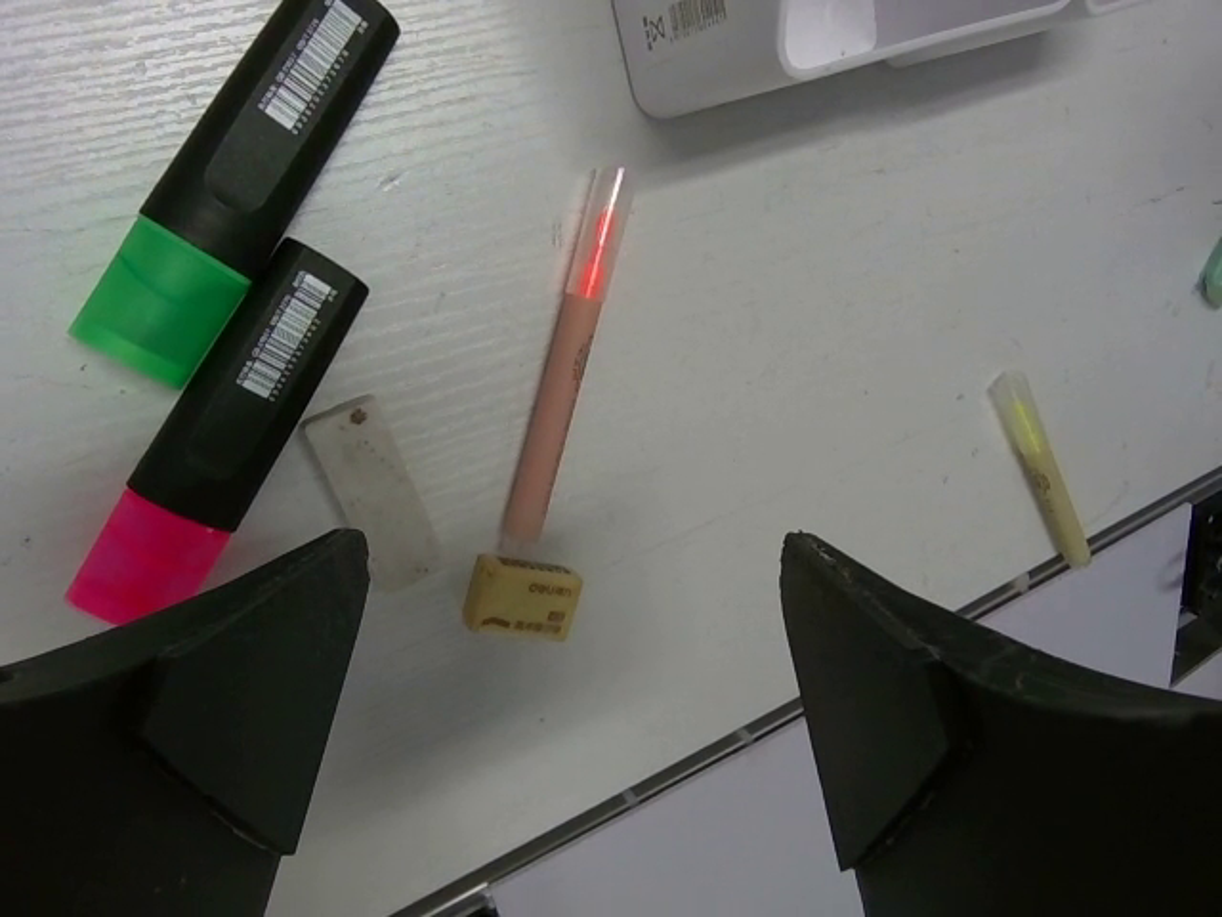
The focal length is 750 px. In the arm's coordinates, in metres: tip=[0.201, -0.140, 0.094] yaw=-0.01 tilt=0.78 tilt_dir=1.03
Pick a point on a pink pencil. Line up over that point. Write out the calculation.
Pink pencil: pixel (560, 383)
Where the gripper would land: (454, 462)
Offset right in the image ≈ 0.031 m
Offset up in the image ≈ 0.022 m
Image right, in the arm's axes = (cos(yaw), sin(yaw)) = (cos(-0.01), sin(-0.01)) = (1.000, -0.010)
Image up, in the arm's axes = (-sin(yaw), cos(yaw)) = (0.010, 1.000)
Move = offset right × image right + offset up × image up = 0.031 × (1.000, -0.010) + 0.022 × (0.010, 1.000) = (0.031, 0.022) m
New position = tip + move = (0.201, -0.140) + (0.031, 0.022) = (0.232, -0.118) m
Length of the move = √(0.031² + 0.022²) = 0.038 m
Lined up already (within 0.02 m)? 0.038 ≥ 0.02, so no
